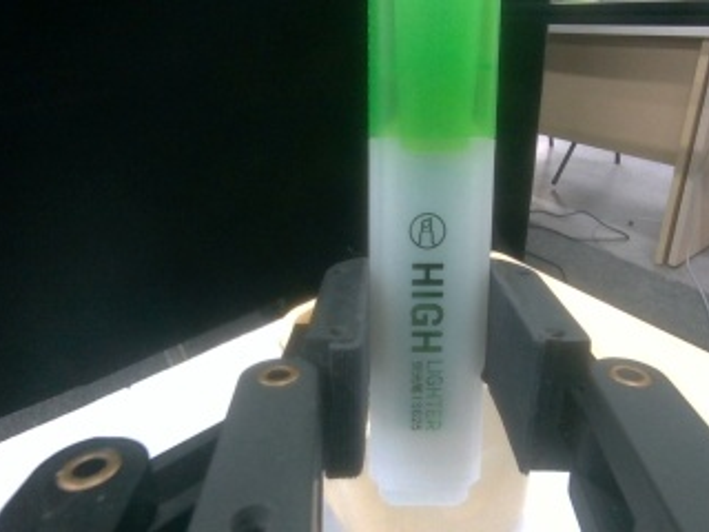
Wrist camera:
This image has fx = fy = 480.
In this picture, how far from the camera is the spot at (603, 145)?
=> 165.3 cm
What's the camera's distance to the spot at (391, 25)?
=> 8.4 cm
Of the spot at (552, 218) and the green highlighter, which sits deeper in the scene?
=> The spot at (552, 218)
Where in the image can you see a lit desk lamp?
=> Not visible
